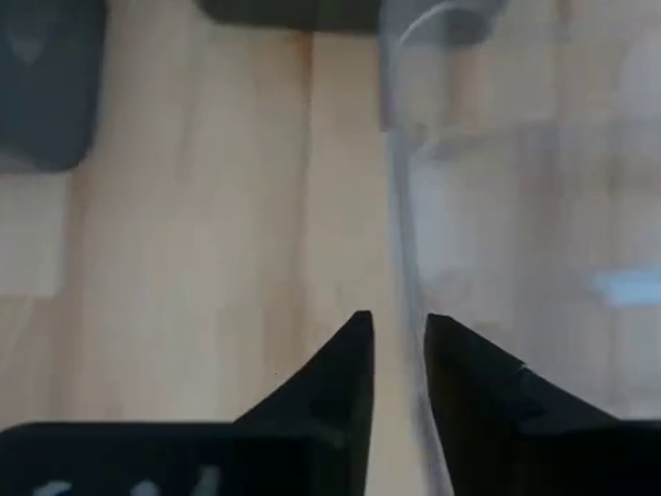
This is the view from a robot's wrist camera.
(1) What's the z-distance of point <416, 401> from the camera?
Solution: About 9.1 in.
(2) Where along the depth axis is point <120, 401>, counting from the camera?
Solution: About 9.9 in.
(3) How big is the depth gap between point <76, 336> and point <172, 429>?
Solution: About 8.8 in.
